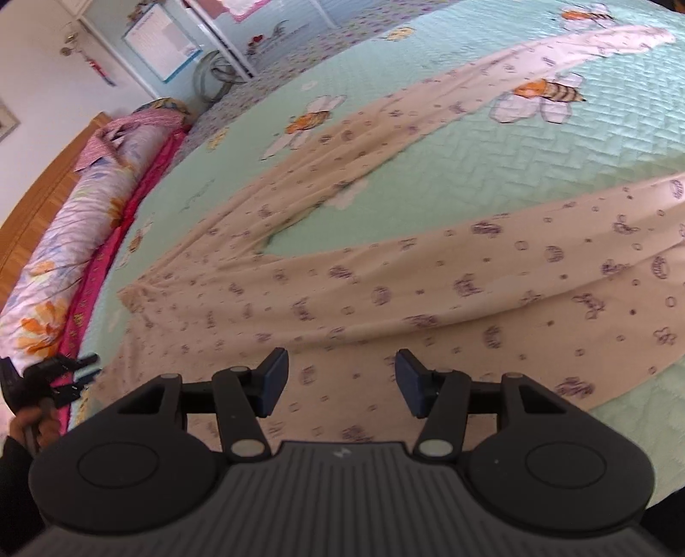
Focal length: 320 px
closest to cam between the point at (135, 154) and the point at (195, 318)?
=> the point at (195, 318)
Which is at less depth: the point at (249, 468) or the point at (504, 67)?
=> the point at (249, 468)
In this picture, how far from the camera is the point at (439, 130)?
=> 291 mm
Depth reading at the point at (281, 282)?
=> 274 mm
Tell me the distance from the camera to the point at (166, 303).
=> 391 mm
